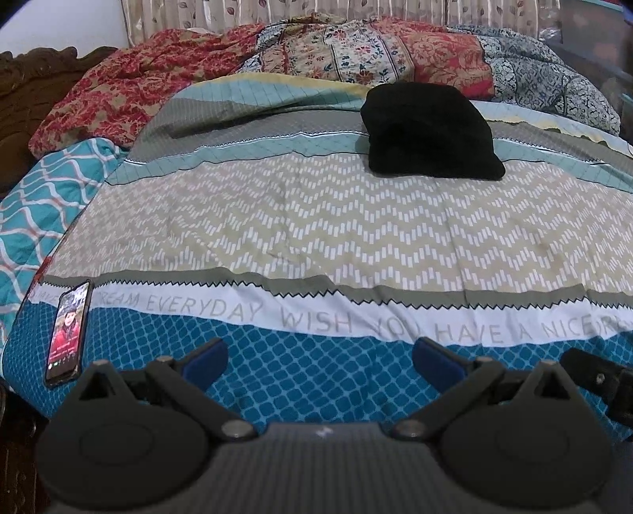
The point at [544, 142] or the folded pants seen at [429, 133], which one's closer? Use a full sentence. In the depth comparison of the folded pants seen at [429, 133] and the point at [544, 142], the closer one is the folded pants seen at [429, 133].
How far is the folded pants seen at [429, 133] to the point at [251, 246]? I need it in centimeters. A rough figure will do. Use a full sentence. The folded pants seen at [429, 133] and the point at [251, 246] are 28 centimeters apart.
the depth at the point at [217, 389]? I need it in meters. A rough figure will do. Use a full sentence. From the lens, the point at [217, 389] is about 0.21 meters away.
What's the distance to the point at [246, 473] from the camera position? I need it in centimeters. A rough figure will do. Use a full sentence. Relative to the camera, the point at [246, 473] sits at a depth of 4 centimeters.
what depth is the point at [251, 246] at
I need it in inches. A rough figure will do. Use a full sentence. The point at [251, 246] sits 12 inches from the camera.
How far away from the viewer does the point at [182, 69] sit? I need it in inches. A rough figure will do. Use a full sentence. The distance between the lens and the point at [182, 69] is 28 inches.
